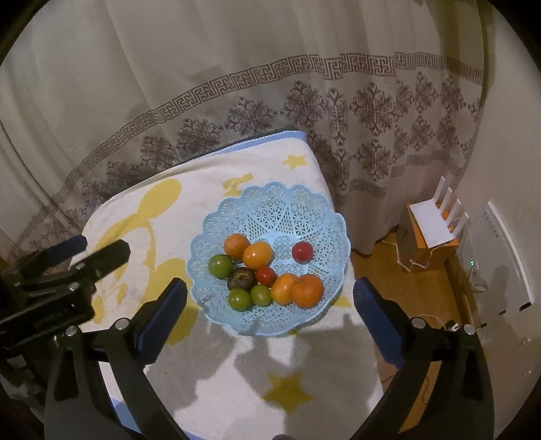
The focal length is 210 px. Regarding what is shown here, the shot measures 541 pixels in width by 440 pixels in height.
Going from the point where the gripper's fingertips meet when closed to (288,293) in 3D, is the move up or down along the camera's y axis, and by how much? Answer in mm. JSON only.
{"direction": "down", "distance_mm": 47}

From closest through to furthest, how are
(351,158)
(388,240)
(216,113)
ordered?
(216,113) < (351,158) < (388,240)

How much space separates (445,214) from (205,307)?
0.95 meters

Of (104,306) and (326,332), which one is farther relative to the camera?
(104,306)

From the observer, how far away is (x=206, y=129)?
1.720 ft

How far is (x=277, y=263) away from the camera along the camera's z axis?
292mm

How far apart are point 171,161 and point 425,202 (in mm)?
1038

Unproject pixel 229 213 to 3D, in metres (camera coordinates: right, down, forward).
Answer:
(-0.062, -0.013, 0.325)

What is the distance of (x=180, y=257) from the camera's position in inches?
14.02

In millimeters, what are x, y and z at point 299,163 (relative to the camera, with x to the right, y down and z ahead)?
(63, -115, 401)

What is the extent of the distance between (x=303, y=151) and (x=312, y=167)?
0.06 metres

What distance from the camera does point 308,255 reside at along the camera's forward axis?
27.1 centimetres

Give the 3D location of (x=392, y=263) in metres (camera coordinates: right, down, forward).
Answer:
(0.609, 0.206, 0.881)

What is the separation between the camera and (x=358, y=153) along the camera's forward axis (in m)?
0.55

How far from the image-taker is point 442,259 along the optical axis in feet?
2.31

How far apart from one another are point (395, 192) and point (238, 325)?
0.79m

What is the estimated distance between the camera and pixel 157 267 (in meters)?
0.36

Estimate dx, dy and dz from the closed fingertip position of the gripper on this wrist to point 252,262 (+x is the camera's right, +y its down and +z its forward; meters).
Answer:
(-0.022, 0.019, 0.148)

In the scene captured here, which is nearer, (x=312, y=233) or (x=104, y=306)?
(x=312, y=233)

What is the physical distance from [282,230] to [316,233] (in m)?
0.06

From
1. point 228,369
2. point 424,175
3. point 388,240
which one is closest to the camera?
point 228,369

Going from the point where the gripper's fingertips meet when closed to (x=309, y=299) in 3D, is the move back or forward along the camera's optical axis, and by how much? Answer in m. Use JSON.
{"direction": "forward", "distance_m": 0.076}

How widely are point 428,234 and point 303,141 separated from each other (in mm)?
658

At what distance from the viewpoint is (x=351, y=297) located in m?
0.24

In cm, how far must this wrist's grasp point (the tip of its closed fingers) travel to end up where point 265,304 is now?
13.4

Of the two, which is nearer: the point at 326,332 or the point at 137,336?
the point at 137,336

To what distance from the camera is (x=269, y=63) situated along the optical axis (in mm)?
382
